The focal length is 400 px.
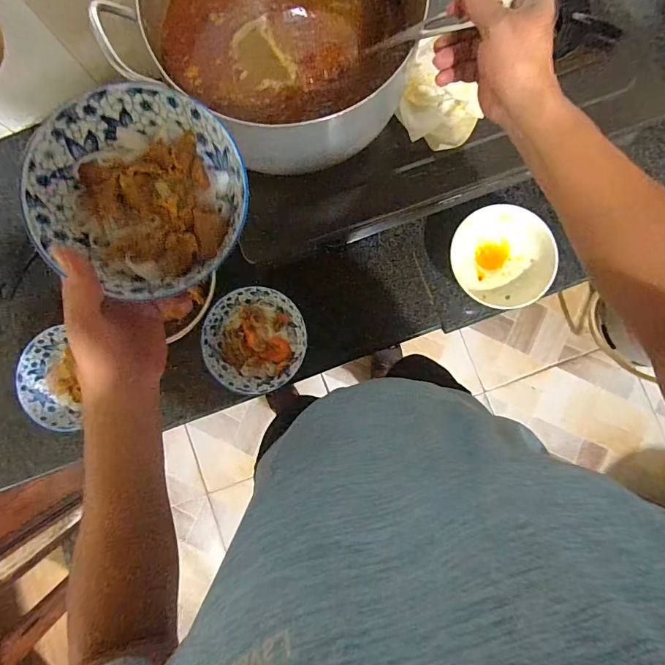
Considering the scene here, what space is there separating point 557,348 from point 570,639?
55.47 inches

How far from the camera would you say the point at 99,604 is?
1.111 ft

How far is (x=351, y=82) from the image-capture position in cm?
48.8

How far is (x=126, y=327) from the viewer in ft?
1.06

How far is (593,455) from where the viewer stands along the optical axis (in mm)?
1342

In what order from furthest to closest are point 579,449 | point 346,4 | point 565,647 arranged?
point 579,449 → point 346,4 → point 565,647

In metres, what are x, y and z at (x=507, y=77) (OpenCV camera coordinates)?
(0.148, -0.219, 0.336)

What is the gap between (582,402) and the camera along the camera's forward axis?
53.51 inches

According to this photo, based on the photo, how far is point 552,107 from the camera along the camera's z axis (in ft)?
1.08

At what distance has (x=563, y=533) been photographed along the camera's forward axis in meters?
0.20

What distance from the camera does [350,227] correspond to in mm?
665

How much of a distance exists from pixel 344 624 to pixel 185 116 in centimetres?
36.1

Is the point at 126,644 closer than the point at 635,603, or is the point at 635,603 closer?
the point at 635,603

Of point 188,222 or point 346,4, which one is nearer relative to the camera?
point 188,222

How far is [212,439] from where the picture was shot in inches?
55.31

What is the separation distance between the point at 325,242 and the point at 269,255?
0.315 feet

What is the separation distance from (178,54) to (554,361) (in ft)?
4.52

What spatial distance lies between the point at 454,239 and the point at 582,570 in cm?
55.6

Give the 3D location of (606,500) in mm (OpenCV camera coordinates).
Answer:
(137, 83, 222)

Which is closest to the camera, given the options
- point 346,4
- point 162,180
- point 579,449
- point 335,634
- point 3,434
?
point 335,634

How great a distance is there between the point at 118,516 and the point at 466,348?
1.19 m

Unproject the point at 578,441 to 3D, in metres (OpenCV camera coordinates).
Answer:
(0.757, 0.329, 1.346)

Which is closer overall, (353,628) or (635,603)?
(635,603)
